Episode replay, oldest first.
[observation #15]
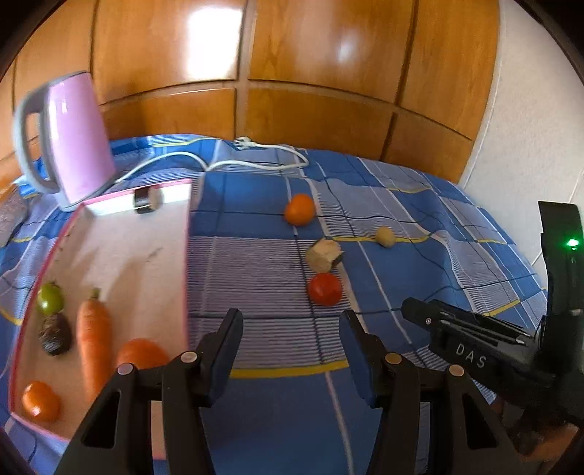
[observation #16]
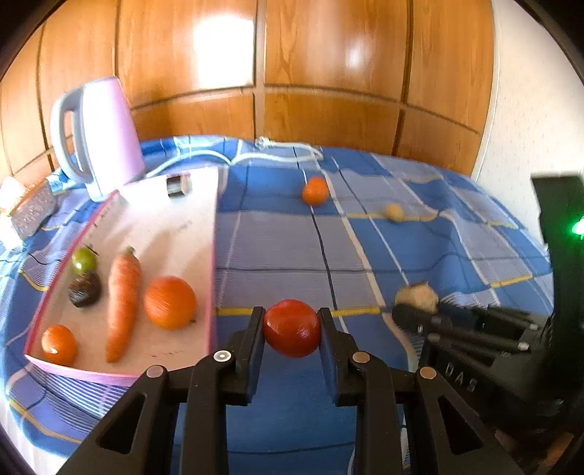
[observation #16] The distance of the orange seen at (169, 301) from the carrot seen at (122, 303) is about 5.0 cm.
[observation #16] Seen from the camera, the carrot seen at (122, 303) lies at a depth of 13.4 cm.
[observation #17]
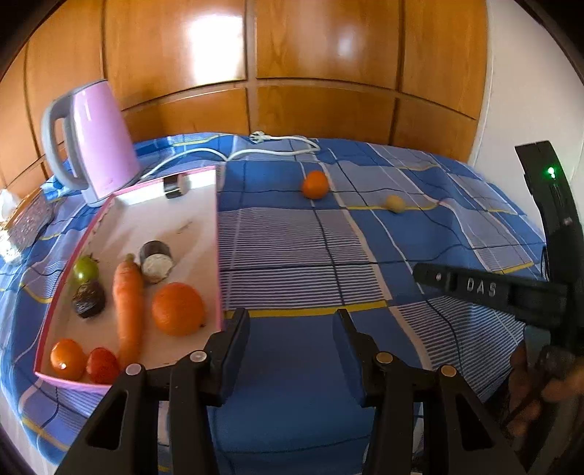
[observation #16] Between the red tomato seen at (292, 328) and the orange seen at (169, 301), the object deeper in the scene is the orange.
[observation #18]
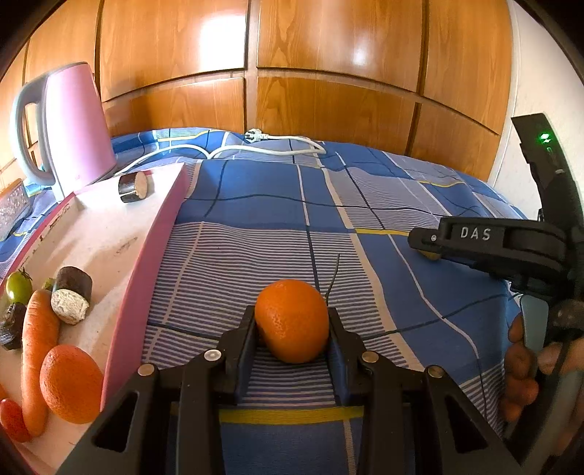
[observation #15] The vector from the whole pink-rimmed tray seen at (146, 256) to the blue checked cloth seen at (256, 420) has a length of 18.5 cm.
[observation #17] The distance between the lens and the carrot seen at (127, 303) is 13.6 cm.
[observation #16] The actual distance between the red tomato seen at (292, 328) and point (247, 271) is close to 10.9 cm.
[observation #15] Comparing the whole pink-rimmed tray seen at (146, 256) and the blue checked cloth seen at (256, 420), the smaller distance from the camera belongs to the blue checked cloth.
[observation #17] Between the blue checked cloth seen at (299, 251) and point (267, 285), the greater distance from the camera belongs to the blue checked cloth seen at (299, 251).
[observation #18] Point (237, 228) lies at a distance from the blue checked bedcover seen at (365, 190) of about 17.1 cm.
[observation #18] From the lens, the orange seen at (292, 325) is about 9.2 cm away.
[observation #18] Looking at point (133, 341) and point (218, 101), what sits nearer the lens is point (133, 341).
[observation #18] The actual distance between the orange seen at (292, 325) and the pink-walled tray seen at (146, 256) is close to 9.5 cm.
